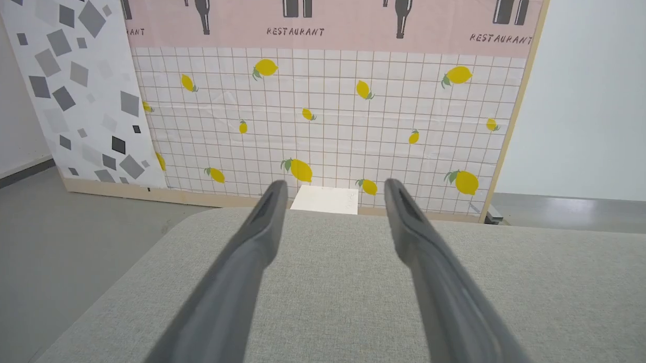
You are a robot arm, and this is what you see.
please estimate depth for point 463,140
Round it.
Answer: 83 cm.
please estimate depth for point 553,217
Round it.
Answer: 105 cm.
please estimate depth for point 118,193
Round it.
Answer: 114 cm.
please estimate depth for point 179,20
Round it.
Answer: 76 cm.
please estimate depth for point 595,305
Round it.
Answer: 27 cm.
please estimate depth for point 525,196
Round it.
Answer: 109 cm.
